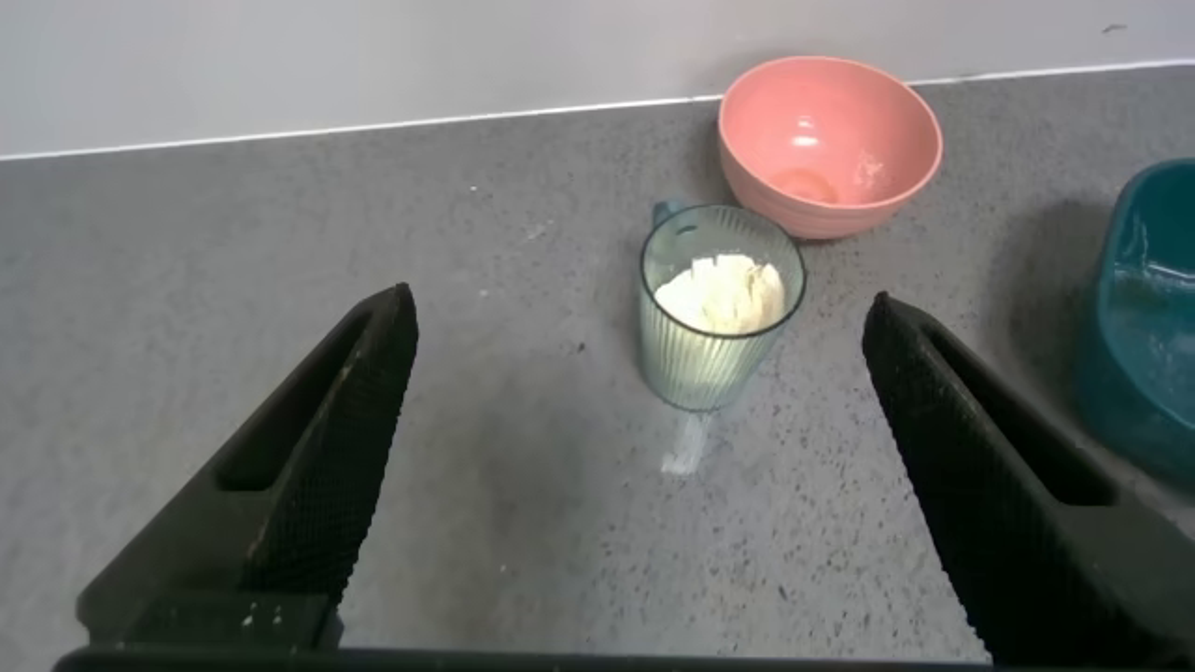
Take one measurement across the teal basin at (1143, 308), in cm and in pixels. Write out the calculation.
True size ≈ 16.8 cm
Edges: (1133, 178), (1133, 462)
Size in pixels = 462 − 178 = 284 px
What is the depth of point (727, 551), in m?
0.34
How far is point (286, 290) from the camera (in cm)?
43.8
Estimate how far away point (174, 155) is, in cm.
51.3
